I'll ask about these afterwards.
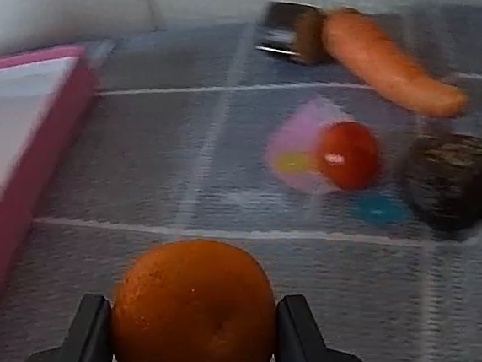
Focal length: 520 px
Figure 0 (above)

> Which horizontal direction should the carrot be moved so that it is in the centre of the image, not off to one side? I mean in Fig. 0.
left
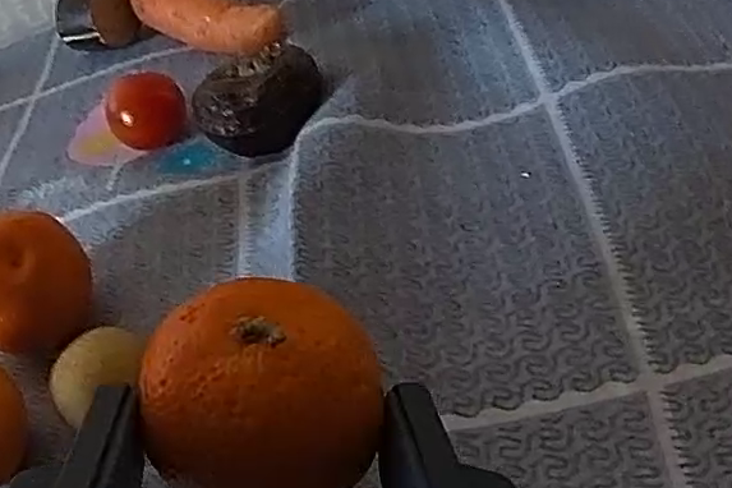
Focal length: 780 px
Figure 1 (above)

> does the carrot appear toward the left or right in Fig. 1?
left
